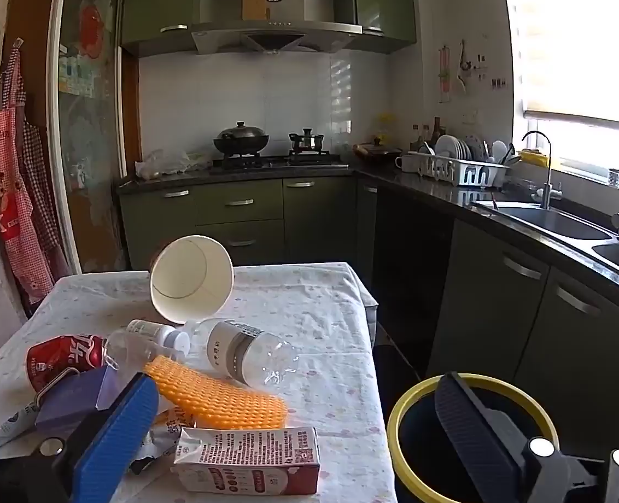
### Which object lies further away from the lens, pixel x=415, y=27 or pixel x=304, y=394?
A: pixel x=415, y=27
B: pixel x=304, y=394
A

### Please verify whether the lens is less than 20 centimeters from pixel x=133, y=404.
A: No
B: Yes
B

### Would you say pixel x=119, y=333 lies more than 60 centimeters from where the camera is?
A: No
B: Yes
A

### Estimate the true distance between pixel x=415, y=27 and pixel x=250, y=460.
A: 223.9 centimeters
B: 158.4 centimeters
A

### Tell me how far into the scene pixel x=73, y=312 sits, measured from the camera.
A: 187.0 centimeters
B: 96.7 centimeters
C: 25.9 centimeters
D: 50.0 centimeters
D

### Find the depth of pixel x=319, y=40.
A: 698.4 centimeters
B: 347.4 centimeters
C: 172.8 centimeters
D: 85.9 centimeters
C

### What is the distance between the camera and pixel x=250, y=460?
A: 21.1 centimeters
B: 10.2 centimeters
A

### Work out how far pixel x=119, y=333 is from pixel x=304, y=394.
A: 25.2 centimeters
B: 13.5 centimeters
A

